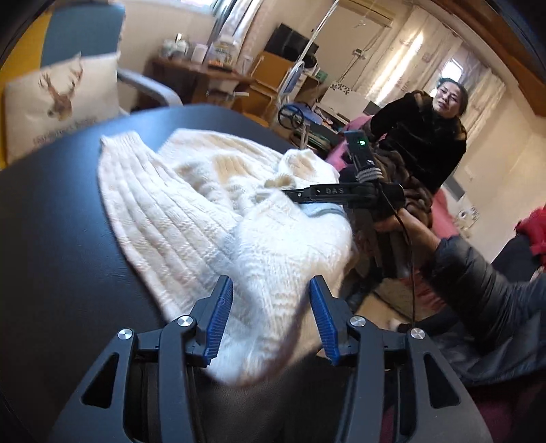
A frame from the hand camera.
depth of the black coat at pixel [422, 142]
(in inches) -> 27.4
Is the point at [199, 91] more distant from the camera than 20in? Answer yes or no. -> yes
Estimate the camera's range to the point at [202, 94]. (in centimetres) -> 84.1
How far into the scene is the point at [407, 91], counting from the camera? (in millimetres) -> 1644
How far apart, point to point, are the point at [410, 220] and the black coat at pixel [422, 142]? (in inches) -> 31.9
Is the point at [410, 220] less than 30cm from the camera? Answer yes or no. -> yes
